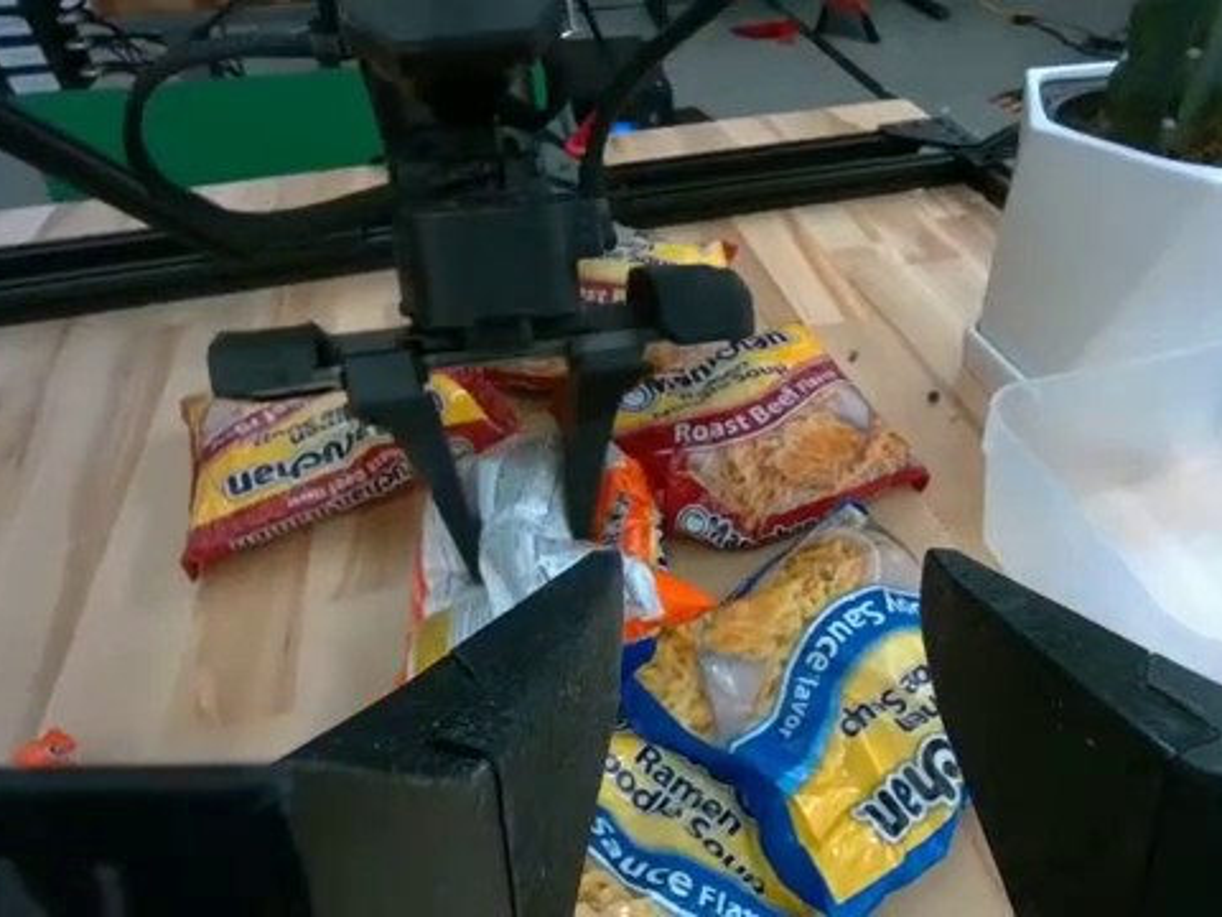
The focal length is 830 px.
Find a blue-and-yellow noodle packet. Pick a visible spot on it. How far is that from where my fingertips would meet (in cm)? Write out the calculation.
Where the fingertips would meet: pixel (797, 602), depth ≈ 10.9 cm
Blue-and-yellow noodle packet: pixel (777, 689), depth ≈ 24.7 cm
Forward = object depth − fingertip depth = 24.7 − 10.9 = 13.8 cm
Right of the fingertips ≈ 0.8 cm
Down from the fingertips ≈ 4.9 cm
Total distance = √(forward² + right² + down²) = √(13.8² + 0.8² + 4.9²) = 14.7 cm
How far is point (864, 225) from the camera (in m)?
0.579
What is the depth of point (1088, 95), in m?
0.359
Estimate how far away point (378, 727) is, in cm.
6.2
